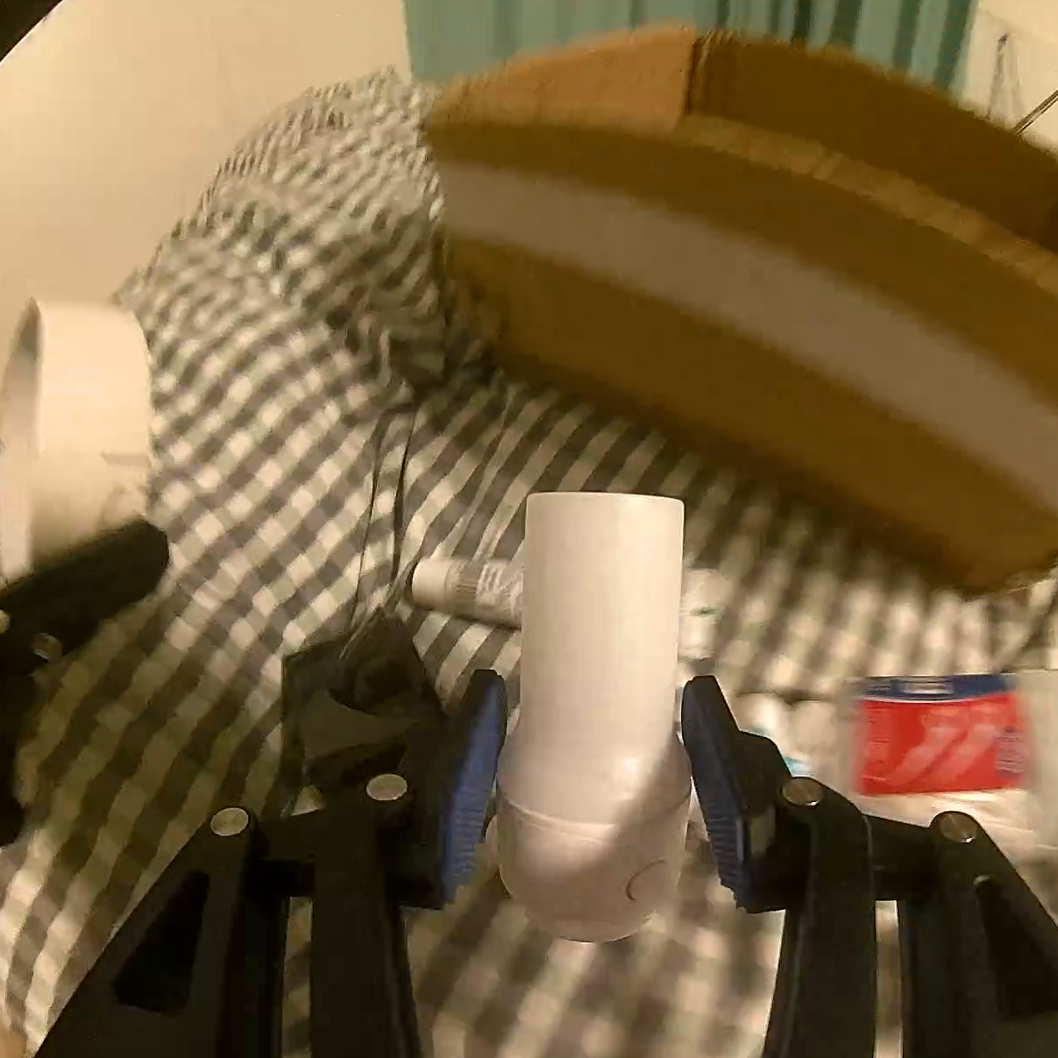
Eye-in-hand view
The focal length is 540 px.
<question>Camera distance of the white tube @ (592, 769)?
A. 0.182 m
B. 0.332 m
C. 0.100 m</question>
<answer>C. 0.100 m</answer>
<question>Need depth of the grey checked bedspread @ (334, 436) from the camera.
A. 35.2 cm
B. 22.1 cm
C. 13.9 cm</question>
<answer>B. 22.1 cm</answer>
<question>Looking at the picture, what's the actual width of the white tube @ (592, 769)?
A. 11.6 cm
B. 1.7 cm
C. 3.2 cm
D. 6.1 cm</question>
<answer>C. 3.2 cm</answer>
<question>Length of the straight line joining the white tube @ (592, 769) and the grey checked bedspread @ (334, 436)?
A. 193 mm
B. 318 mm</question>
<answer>A. 193 mm</answer>
